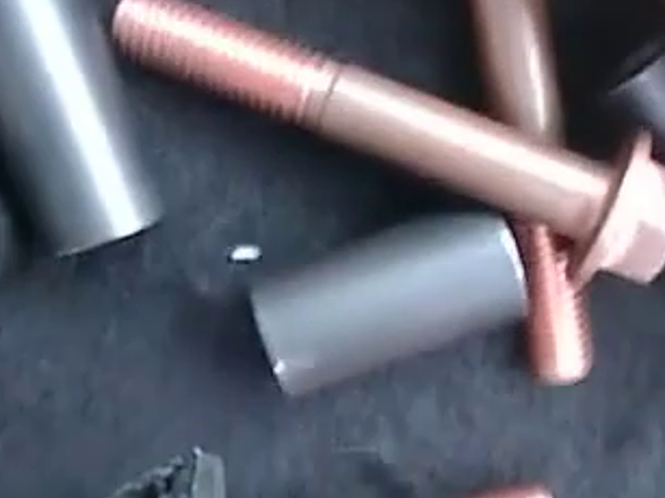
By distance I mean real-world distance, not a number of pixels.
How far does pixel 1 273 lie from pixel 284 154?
4.4cm

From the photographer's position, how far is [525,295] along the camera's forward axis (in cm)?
14.1

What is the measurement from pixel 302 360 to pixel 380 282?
1.5cm

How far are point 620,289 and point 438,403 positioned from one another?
0.033 metres

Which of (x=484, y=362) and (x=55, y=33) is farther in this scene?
(x=484, y=362)

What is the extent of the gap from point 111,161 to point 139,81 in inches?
0.83

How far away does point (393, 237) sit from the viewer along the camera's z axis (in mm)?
140

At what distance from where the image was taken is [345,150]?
146 mm

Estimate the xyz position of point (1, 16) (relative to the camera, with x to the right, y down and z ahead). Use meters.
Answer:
(-0.040, -0.028, 0.120)

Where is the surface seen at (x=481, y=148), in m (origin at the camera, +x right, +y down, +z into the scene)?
(0.019, -0.013, 0.131)

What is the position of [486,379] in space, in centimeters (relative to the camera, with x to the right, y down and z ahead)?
(2.4, 2.0, 15.4)

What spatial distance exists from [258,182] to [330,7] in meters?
0.027

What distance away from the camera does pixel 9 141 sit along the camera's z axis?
0.414 feet

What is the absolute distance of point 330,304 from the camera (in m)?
0.134

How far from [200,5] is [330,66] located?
2.2 cm

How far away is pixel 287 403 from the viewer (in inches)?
5.98

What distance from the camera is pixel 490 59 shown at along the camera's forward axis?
0.448ft

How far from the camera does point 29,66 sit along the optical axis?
4.78 inches

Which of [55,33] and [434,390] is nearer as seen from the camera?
[55,33]

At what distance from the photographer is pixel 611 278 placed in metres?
0.154
